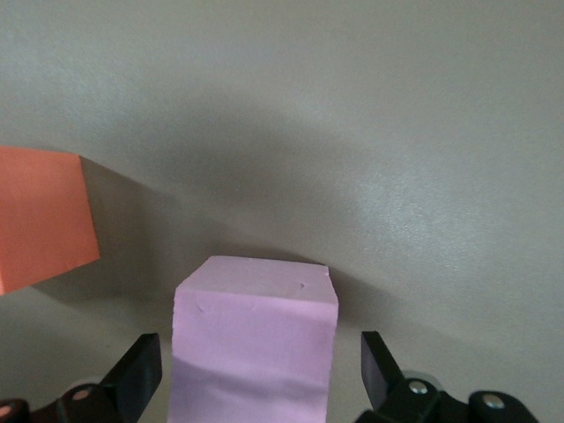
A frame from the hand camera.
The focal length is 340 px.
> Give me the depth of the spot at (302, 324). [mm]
Maybe 127 mm.
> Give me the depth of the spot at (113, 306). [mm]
Maybe 198 mm.
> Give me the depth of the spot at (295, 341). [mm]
Maybe 128 mm.
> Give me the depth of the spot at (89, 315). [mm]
Maybe 199 mm.
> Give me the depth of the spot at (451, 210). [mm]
Maybe 182 mm.
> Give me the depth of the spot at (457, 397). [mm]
Maybe 191 mm.
